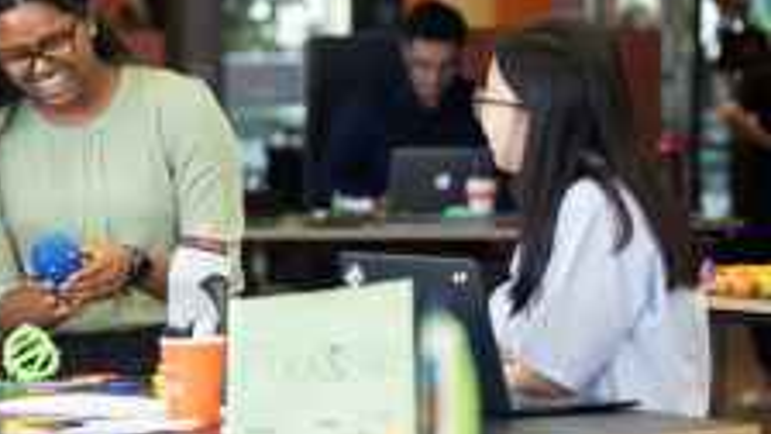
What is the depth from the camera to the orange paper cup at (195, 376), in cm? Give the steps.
Edge pixels: (193, 336), (193, 429)
Actual span across the view ≈ 12.7 cm
Apparent span = 429 − 336 = 93 px
Focal length ≈ 3090 px
Depth = focal length × actual span ÷ apparent span = 3090 × 12.7 ÷ 93 = 422.0 cm
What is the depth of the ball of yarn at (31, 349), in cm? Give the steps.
Edge pixels: (0, 354), (61, 354)
Actual span across the view ≈ 9.5 cm
Apparent span = 61 − 0 = 61 px
Depth = focal length × actual span ÷ apparent span = 3090 × 9.5 ÷ 61 = 481.2 cm
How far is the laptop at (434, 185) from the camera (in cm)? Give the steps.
Edge pixels: (387, 180), (497, 181)
Actual span across the view ≈ 33.2 cm
Apparent span = √((497 − 387)² + (181 − 180)²) = 110 px
Depth = focal length × actual span ÷ apparent span = 3090 × 33.2 ÷ 110 = 932.6 cm
